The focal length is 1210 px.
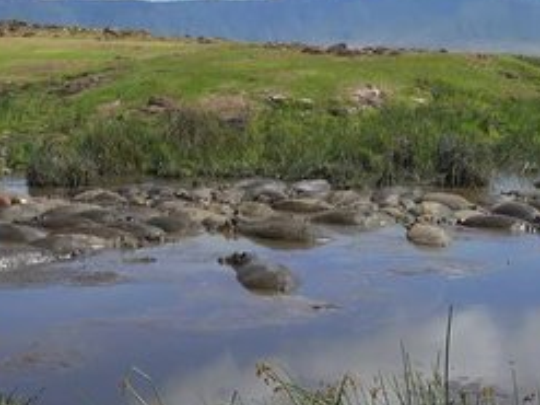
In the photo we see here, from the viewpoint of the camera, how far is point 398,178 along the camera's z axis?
24772 millimetres

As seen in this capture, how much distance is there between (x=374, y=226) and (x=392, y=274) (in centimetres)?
359

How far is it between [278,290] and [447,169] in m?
11.0

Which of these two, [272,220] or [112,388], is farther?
[272,220]

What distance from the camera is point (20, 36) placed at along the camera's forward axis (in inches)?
2300

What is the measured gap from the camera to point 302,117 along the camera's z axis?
30.8 meters

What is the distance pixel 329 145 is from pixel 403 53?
1563 cm

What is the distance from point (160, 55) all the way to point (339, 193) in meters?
21.9

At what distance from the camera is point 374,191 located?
22.7m

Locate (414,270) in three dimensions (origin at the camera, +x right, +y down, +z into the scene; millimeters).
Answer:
(1907, 893, 16014)

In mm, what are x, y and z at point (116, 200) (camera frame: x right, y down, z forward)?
(-2636, -41, 20941)

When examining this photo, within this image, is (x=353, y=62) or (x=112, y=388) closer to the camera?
(x=112, y=388)

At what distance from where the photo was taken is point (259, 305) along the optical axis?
45.6 feet

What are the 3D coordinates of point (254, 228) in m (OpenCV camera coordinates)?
(-0.23, 0.40, 18.57)

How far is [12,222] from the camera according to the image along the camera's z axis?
18.0 metres

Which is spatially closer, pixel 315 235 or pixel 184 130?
pixel 315 235

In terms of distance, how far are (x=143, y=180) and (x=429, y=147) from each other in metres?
6.11

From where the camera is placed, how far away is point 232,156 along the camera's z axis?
2650 centimetres

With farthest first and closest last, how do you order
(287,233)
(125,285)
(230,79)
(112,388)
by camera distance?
(230,79) > (287,233) > (125,285) > (112,388)

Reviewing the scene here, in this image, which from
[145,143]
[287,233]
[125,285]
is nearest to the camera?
[125,285]

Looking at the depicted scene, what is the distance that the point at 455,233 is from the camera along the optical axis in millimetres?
18834

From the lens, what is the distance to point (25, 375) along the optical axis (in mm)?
11022

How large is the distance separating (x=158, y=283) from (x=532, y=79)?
2753 centimetres
